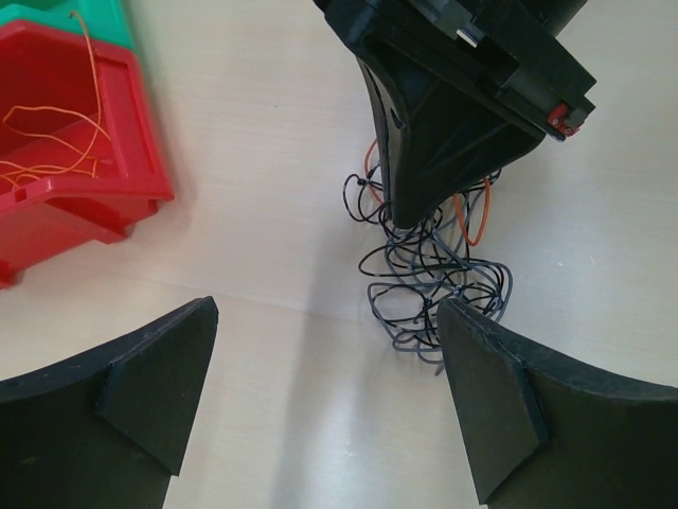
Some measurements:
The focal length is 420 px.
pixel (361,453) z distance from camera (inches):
9.1
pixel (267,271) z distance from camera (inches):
10.4
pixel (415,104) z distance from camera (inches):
5.6
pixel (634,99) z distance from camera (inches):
9.9
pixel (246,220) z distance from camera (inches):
10.8
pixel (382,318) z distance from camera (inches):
9.6
